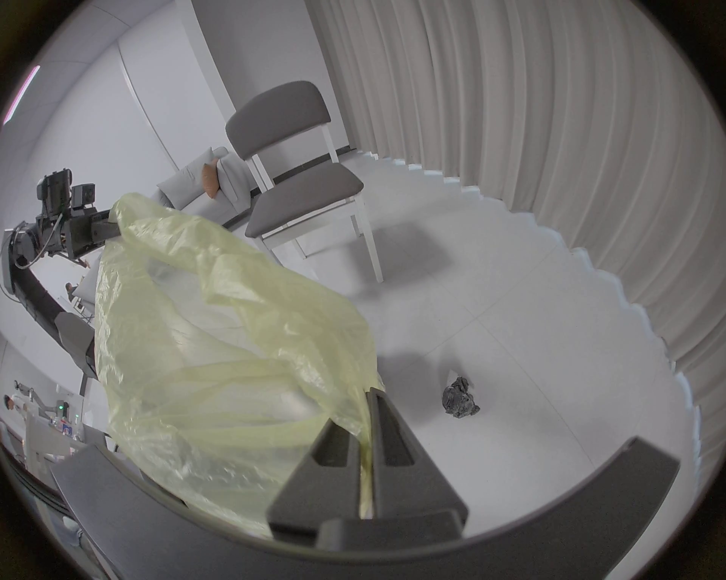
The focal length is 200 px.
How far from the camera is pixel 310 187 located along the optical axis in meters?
0.600

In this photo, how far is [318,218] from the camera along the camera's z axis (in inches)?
22.21

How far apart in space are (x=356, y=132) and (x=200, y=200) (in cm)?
189.3

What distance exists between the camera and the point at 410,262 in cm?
88.7

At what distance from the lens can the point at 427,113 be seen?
1047 mm

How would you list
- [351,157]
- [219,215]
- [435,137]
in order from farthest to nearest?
1. [351,157]
2. [219,215]
3. [435,137]

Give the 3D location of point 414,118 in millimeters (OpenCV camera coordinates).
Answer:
(403, -1333, 1188)

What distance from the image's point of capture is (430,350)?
0.632 m

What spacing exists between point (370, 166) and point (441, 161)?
782 millimetres

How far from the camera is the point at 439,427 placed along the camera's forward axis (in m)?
0.483

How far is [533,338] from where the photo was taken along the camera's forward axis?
0.545 m

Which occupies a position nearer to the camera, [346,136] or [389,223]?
[389,223]

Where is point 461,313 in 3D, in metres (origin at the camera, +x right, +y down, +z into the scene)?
(0.368, 0.089, 0.679)

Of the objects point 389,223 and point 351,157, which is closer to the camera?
point 389,223

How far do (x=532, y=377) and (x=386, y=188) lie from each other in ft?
4.801

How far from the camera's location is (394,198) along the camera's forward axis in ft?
4.203

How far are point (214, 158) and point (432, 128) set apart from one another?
2085 millimetres

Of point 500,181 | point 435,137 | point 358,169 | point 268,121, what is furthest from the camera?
point 358,169

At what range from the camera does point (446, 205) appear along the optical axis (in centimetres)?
109.6

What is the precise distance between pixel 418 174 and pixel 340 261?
3.636ft

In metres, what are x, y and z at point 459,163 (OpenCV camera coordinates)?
(0.696, -0.904, 1.161)

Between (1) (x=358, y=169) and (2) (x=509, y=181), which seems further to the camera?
(1) (x=358, y=169)

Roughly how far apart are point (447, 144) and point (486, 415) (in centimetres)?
152.3
